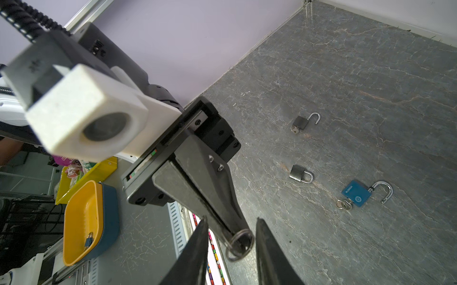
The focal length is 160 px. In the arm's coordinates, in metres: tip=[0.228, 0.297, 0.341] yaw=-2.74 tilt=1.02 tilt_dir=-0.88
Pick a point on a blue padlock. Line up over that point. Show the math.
Blue padlock: pixel (357, 193)
Going straight down, the gripper lands at: (237, 228)
Offset right in the image: about 0.137 m
Offset up in the image: about 0.057 m
Image right, in the arm's axes = (cos(yaw), sin(yaw)) = (cos(-2.74), sin(-2.74)) = (-0.920, -0.391)
Image up, in the arm's axes = (-sin(yaw), cos(yaw)) = (0.391, -0.920)
Move = offset right * image right + offset up * image up = 0.137 * (-0.920, -0.391) + 0.057 * (0.391, -0.920) = (-0.104, -0.106) m
Goal = tip + move = (0.228, 0.297) + (-0.104, -0.106) = (0.124, 0.191) m
Length of the move = sqrt((-0.104)^2 + (-0.106)^2) = 0.148 m
Lined up before the move (within 0.02 m)? 0.148 >= 0.02, so no
